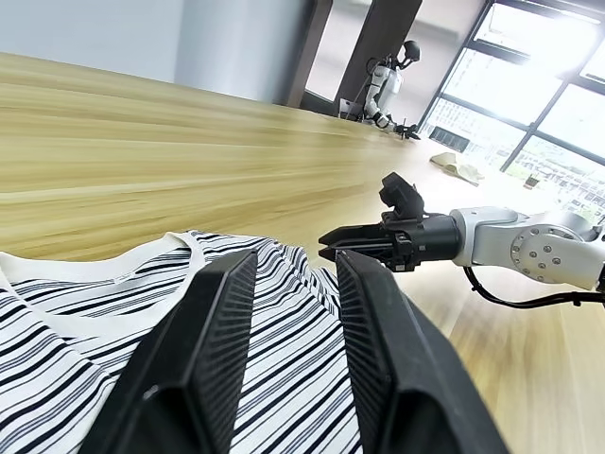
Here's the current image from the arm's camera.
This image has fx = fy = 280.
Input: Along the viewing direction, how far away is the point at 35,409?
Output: Maybe 149 mm.
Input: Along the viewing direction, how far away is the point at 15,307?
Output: Maybe 177 mm.
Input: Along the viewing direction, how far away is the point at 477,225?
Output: Maybe 286 mm.
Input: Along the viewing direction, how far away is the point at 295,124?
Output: Maybe 957 mm.
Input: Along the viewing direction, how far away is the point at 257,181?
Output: Maybe 487 mm.
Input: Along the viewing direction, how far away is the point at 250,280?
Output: Maybe 92 mm.
